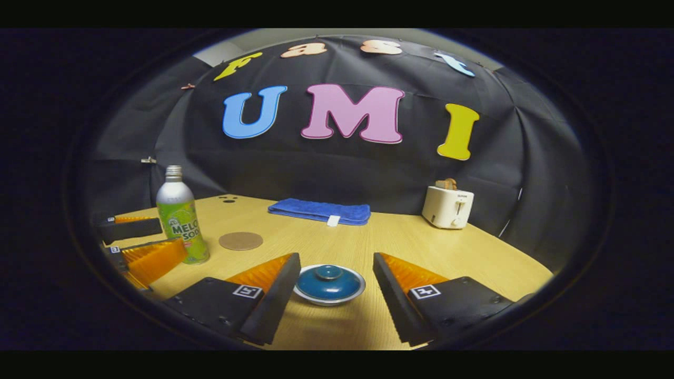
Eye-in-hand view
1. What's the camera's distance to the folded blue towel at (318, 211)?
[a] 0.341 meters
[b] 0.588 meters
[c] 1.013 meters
[b] 0.588 meters
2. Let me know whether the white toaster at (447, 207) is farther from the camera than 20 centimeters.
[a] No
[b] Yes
[b] Yes
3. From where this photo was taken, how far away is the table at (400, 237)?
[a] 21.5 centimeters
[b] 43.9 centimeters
[b] 43.9 centimeters
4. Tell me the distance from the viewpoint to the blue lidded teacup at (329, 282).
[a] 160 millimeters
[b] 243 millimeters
[a] 160 millimeters
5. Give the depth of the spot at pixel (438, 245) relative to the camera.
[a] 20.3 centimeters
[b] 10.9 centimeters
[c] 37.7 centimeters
[c] 37.7 centimeters
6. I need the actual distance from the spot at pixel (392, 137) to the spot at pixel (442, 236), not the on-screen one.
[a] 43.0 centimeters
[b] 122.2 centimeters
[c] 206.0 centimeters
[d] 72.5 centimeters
[a] 43.0 centimeters
